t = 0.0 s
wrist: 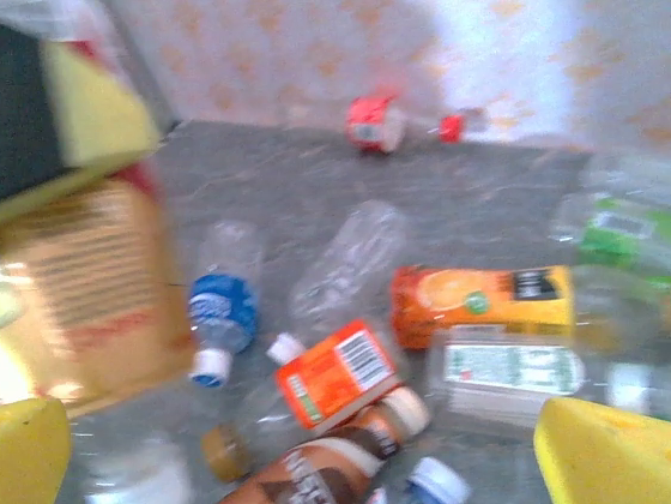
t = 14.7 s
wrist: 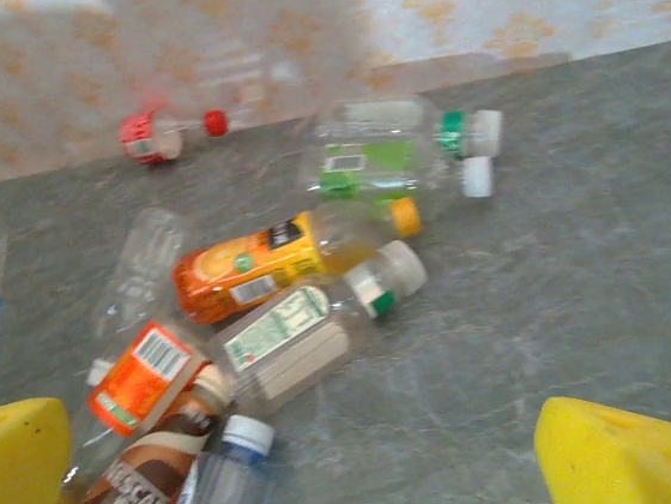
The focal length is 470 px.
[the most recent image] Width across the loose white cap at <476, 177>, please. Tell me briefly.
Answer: 2.4 centimeters or so.
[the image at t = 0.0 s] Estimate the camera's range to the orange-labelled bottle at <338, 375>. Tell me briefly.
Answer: Roughly 32.4 centimeters from the viewpoint.
